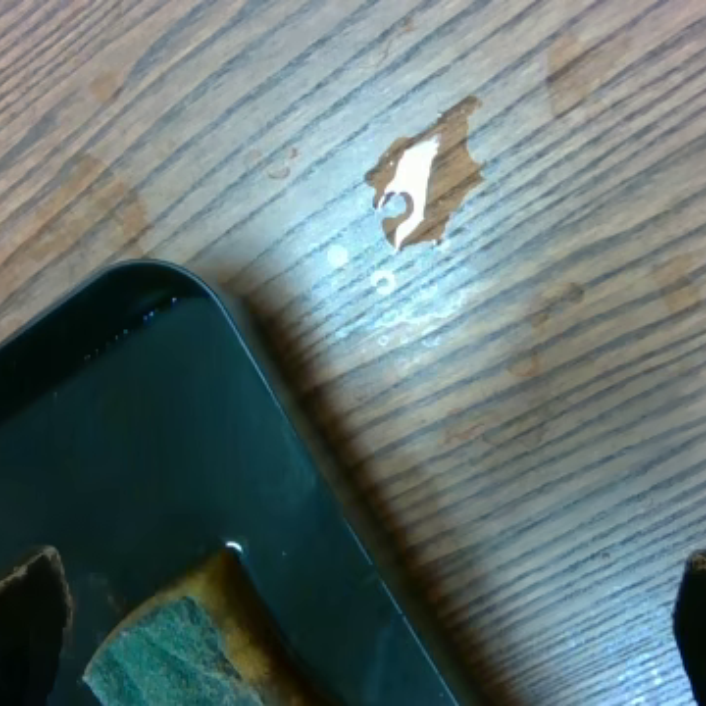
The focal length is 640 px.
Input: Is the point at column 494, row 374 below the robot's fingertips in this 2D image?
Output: no
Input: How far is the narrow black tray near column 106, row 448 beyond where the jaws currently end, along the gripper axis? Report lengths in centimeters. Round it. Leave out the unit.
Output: 11
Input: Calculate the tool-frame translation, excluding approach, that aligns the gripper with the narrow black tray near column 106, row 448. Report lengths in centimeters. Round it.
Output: left 9, then down 5
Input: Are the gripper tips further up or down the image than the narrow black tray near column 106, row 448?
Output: down
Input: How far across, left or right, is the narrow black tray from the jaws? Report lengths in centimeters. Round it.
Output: left 9
